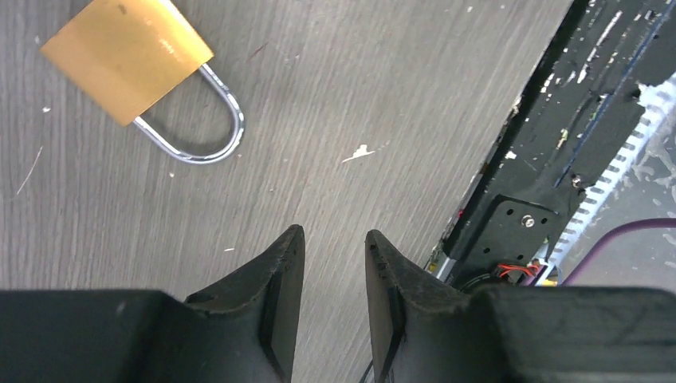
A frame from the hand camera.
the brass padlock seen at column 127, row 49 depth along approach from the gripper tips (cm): 8.4
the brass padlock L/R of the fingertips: left
